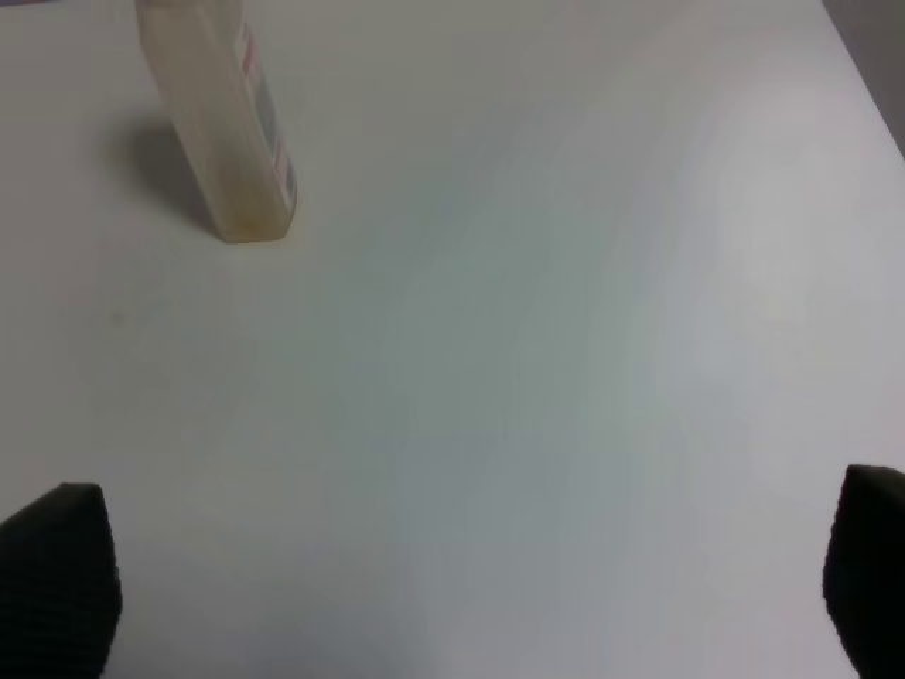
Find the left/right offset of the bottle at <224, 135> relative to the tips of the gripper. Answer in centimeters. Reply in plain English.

Just about 12.0 centimeters left.

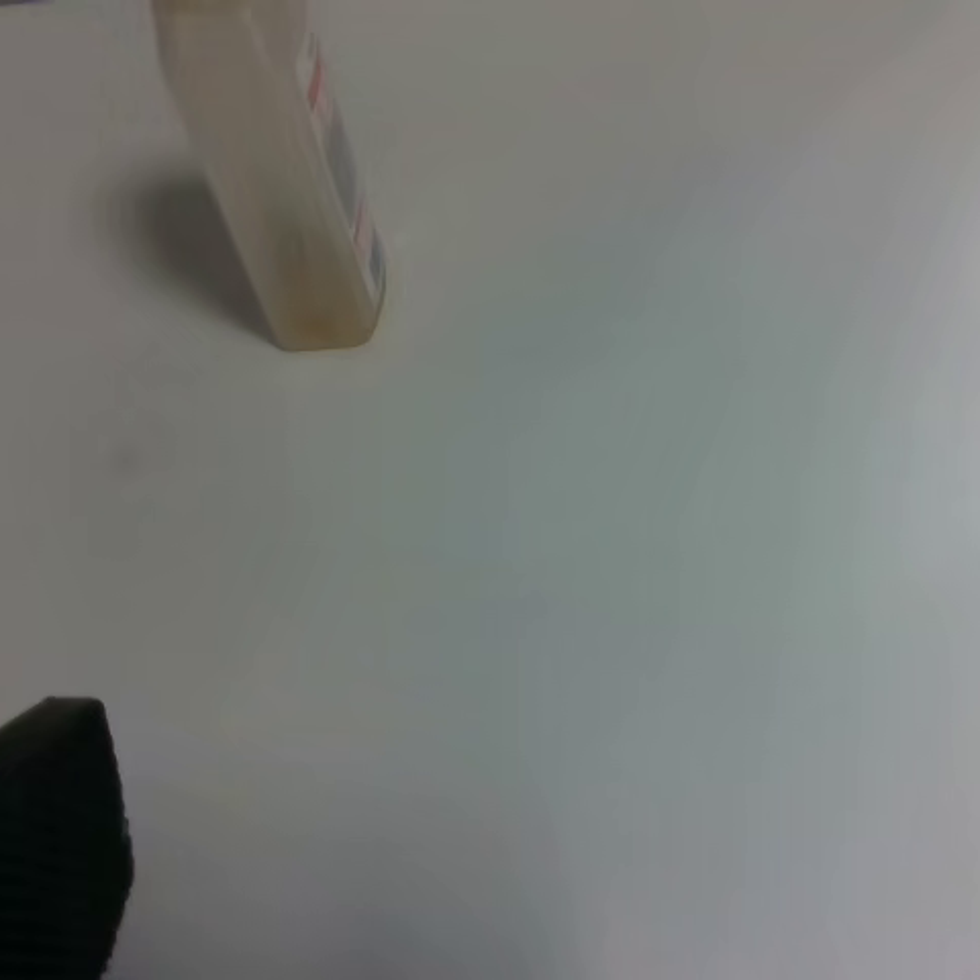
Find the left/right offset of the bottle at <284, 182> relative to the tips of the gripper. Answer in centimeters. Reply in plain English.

Just about 11.8 centimeters left.

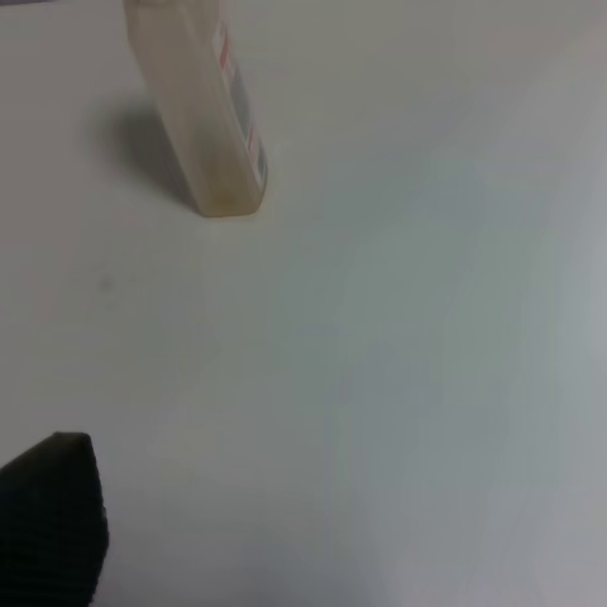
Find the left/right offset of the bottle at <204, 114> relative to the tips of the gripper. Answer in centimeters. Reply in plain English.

Just about 11.7 centimeters left.

